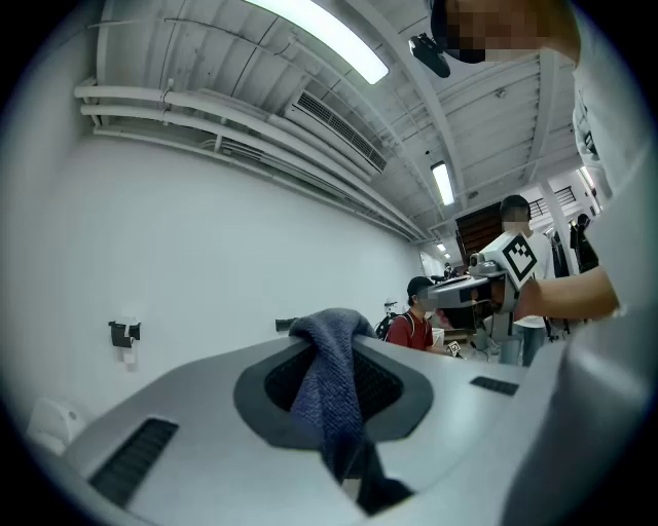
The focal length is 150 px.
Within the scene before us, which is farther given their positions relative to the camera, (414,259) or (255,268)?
(414,259)

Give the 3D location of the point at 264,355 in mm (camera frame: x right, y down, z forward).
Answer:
(-34, 51, 69)

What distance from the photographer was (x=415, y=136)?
4.830ft

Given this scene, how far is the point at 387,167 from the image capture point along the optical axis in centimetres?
201.2

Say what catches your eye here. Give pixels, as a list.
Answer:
- blue cloth (327,386)

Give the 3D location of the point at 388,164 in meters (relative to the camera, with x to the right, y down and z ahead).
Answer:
(0.838, -1.349, 1.950)

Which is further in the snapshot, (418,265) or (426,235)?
(418,265)

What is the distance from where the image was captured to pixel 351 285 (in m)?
1.91

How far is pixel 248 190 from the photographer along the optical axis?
1280 millimetres

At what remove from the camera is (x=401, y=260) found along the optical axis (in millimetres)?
3445

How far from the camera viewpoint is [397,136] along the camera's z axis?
1.27 metres

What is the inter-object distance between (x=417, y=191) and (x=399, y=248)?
145.5cm

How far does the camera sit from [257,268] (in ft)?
3.83

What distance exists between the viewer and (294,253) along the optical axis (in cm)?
146.2

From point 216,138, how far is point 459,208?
453.7 cm

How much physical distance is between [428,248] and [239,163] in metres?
5.74

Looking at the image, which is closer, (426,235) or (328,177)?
(328,177)

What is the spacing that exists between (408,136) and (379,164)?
0.56 m
